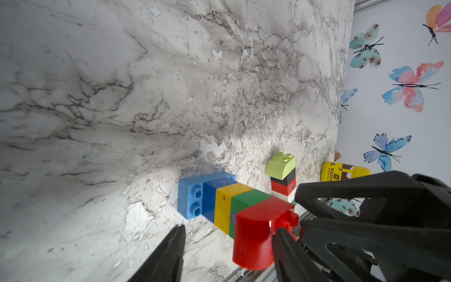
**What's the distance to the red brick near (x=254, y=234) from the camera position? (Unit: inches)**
Estimated at 3.8 in.

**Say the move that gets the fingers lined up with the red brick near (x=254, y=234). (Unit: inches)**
I'd say 0.6 in to the right and 0.1 in down.

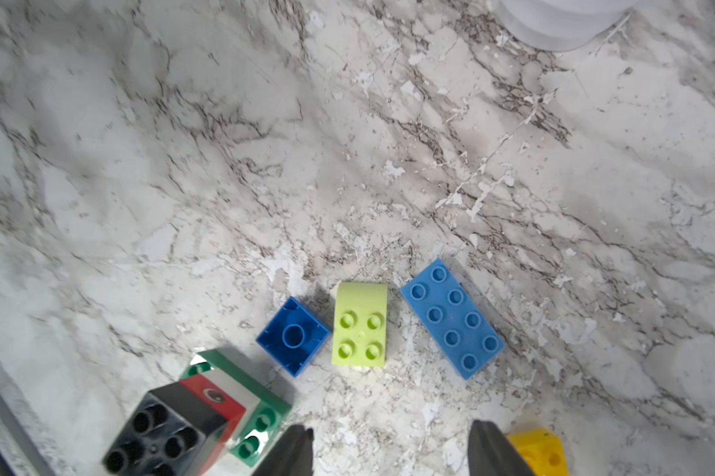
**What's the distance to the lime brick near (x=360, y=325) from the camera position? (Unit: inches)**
Estimated at 7.6 in.

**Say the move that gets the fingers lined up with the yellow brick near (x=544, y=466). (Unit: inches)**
I'd say 3.6 in to the right and 3.6 in down.

